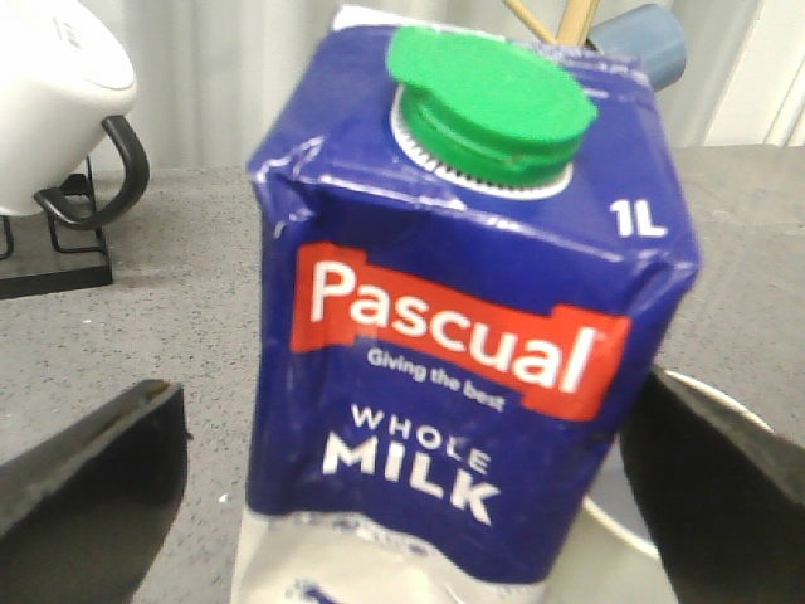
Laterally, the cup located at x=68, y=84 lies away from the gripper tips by 146 mm to the left.
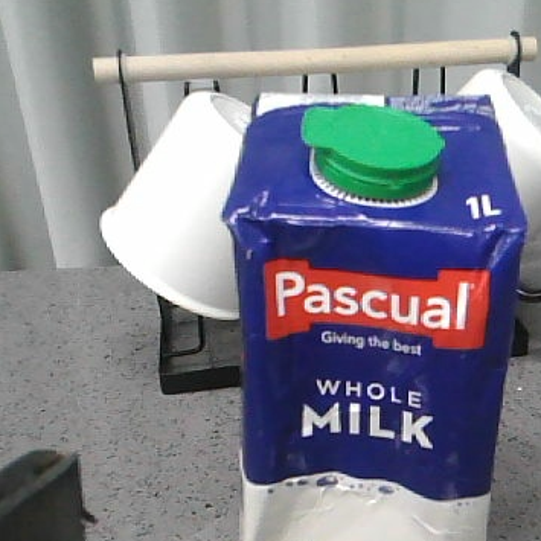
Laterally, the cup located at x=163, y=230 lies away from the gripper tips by 80 mm to the left.
